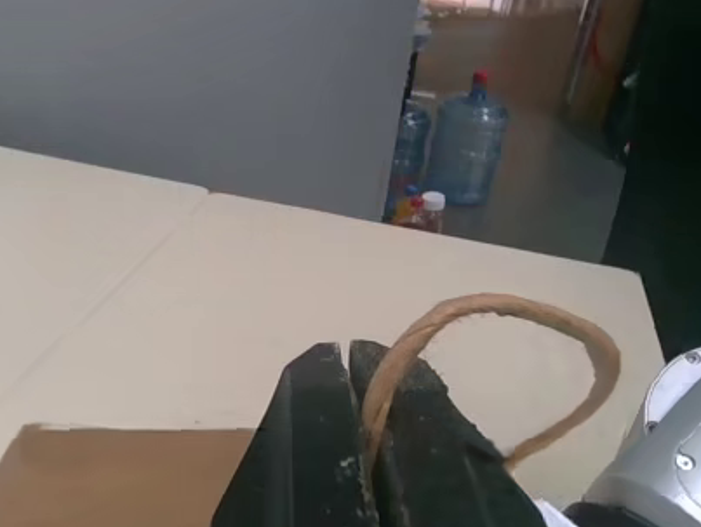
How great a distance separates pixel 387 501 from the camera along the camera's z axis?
6.3 cm

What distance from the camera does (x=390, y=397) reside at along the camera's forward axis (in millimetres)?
73

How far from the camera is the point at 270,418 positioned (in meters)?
0.075

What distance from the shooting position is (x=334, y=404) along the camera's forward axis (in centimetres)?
7.2

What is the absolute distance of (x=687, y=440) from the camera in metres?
0.184

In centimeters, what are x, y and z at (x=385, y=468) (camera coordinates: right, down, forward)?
(0.3, 2.0, 6.6)

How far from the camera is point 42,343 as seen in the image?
17.07 inches

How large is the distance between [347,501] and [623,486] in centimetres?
14.7

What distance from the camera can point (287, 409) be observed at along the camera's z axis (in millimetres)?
72

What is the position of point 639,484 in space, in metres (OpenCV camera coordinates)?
(0.074, 0.057, 0.180)

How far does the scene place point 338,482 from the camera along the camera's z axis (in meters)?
0.062

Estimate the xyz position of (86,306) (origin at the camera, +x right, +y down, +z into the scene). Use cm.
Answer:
(-18.8, 3.1, 47.5)

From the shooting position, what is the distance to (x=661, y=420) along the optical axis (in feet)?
0.638
